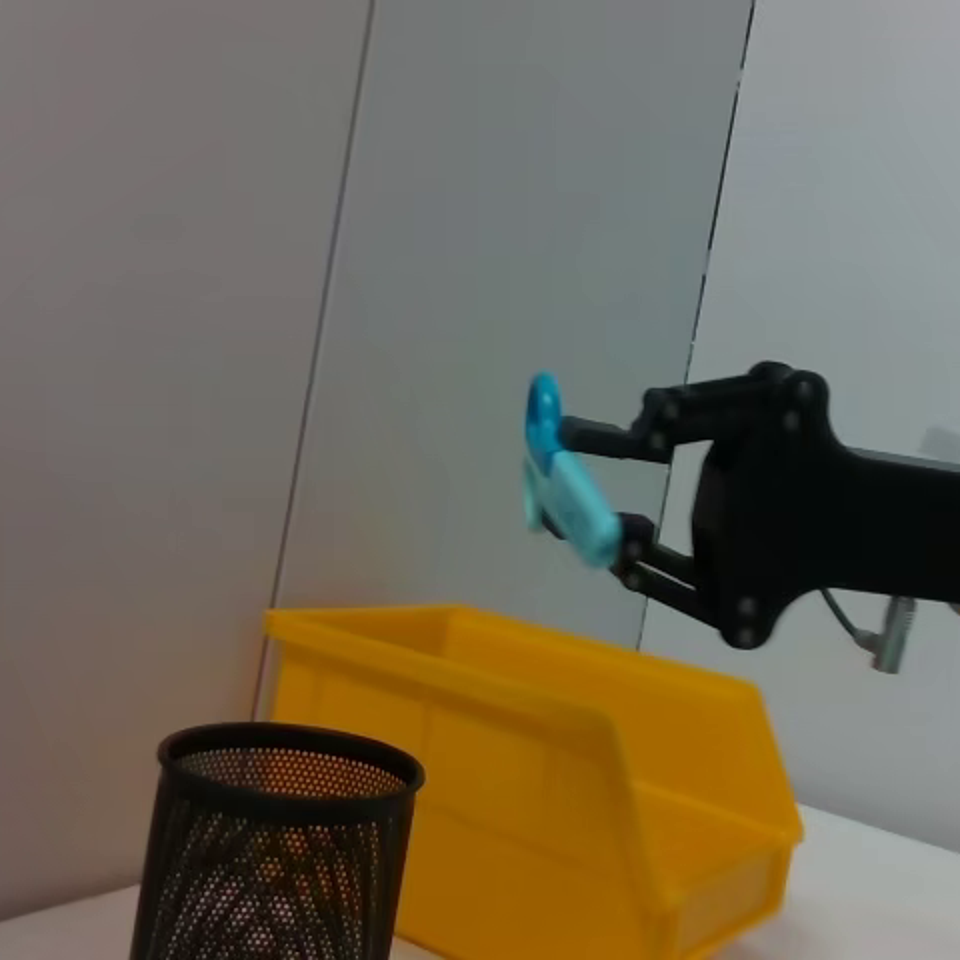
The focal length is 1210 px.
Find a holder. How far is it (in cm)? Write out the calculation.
Position in the image: (275, 841)
Edge pixels: (149, 832), (402, 868)
Size in the image = √((402 − 149)² + (868 − 832)²) = 256 px
Physical size ≈ 7.6 cm
Depth = focal length × physical size ÷ size in the image = 1210 × 7.6 ÷ 256 = 35.9 cm
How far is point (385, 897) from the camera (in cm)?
37.7
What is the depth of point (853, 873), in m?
0.72
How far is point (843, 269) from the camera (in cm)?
88.5
